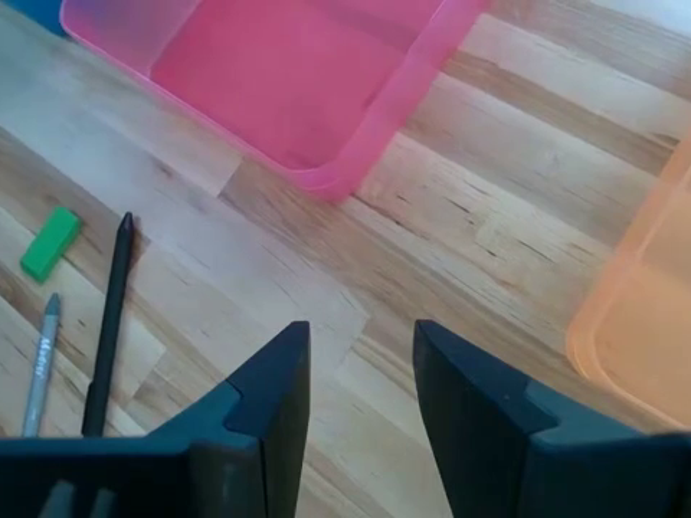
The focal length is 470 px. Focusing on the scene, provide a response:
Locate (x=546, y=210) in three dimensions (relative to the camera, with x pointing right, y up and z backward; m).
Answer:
(0.105, 0.025, -0.250)

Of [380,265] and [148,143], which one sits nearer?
[380,265]

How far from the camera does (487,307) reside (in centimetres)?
24.5

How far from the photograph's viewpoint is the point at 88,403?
26.1 cm

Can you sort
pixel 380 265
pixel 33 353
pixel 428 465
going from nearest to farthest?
pixel 428 465, pixel 380 265, pixel 33 353

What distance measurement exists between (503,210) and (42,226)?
288 mm

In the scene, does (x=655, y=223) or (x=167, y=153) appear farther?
(x=167, y=153)

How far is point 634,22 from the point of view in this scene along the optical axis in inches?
10.34

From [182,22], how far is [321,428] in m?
0.28

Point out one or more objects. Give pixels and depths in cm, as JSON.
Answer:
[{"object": "green eraser", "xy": [51, 243], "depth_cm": 28.8}]

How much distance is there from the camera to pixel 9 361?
281mm

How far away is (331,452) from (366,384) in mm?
39

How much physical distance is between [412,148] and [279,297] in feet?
0.37

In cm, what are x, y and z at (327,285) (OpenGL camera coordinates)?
(-1.0, -1.5, -26.0)

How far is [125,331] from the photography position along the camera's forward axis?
27.3cm

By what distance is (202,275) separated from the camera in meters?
0.27

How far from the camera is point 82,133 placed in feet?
1.01

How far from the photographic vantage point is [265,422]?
6.1cm
